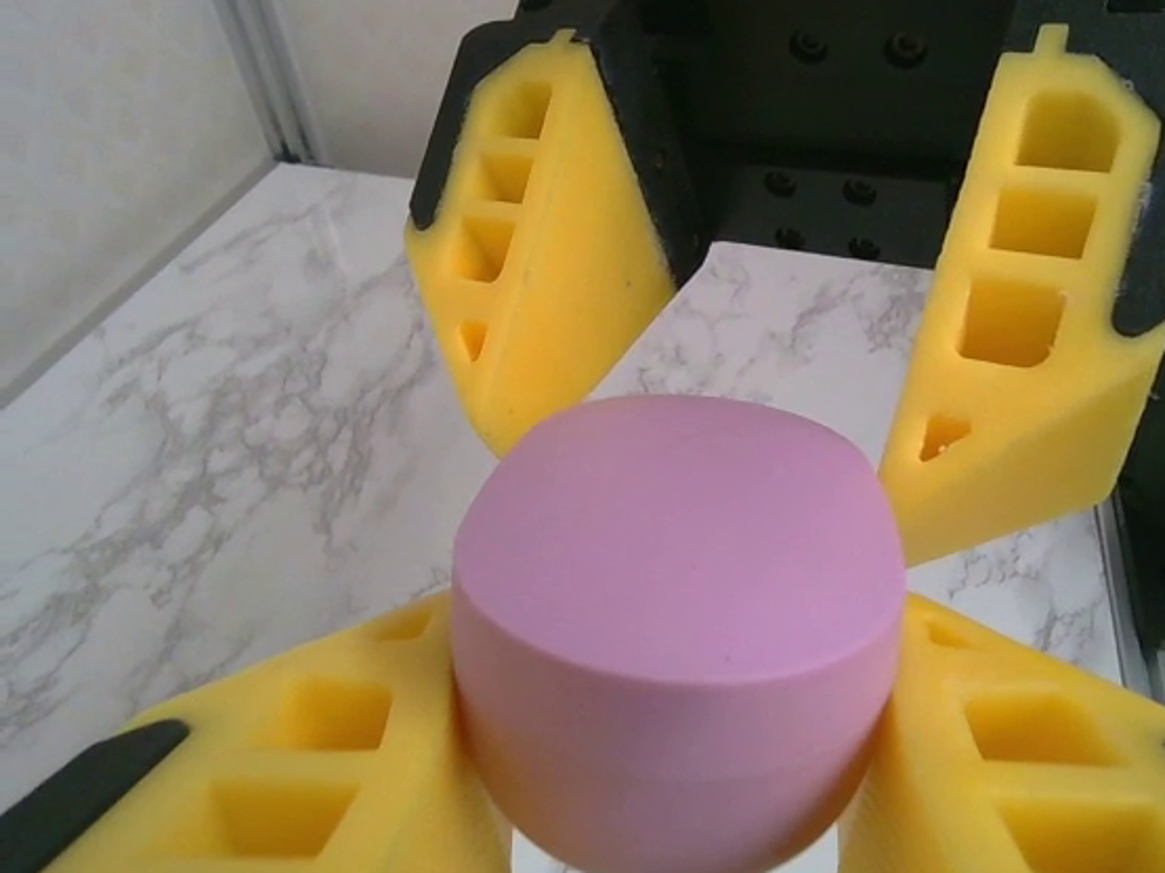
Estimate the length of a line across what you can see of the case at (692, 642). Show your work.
Physical span ~ 3.8 cm
Edges: (452, 642), (897, 642)
Span in pixels = 897 - 452 = 445 px
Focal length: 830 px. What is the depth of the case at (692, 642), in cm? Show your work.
Distance = focal length * physical span / span in pixels = 830 * 3.8 / 445 = 7.1 cm
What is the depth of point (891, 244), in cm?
15.9
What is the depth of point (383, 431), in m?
0.533
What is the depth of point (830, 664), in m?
0.064
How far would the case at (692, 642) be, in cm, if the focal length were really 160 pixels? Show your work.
Distance = focal length * physical span / span in pixels = 160 * 3.8 / 445 = 1.4 cm
